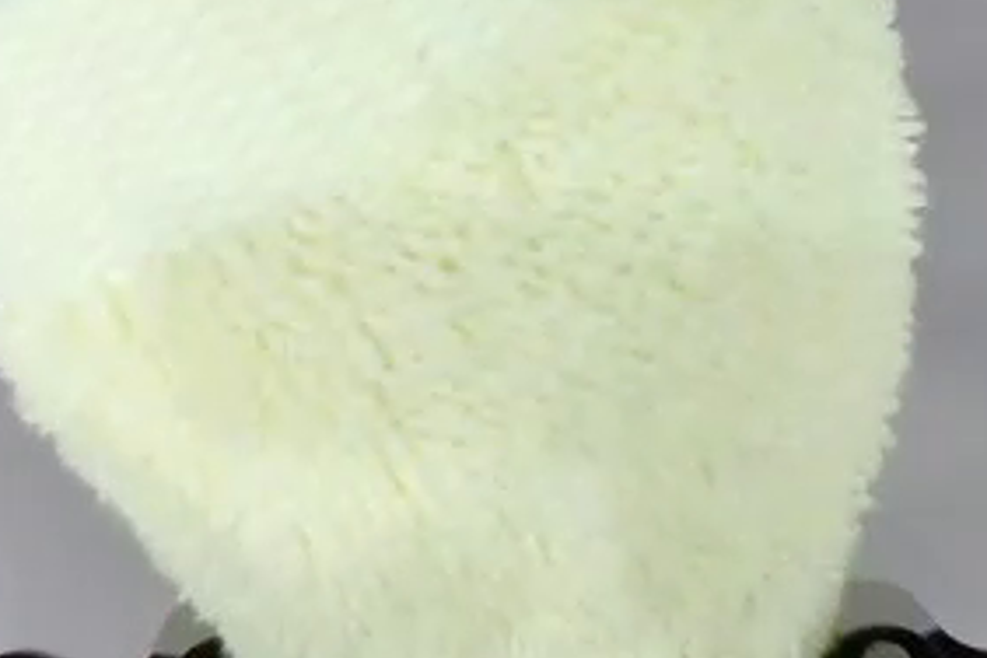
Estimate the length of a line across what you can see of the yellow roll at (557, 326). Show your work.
Actual size: about 7.4 cm
Endpoints: (170, 577), (913, 96)
Size in the image = sqrt((913 - 170)^2 + (577 - 96)^2) = 885 px
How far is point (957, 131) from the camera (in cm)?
17.8
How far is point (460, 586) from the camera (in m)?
0.094
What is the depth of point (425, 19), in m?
0.095
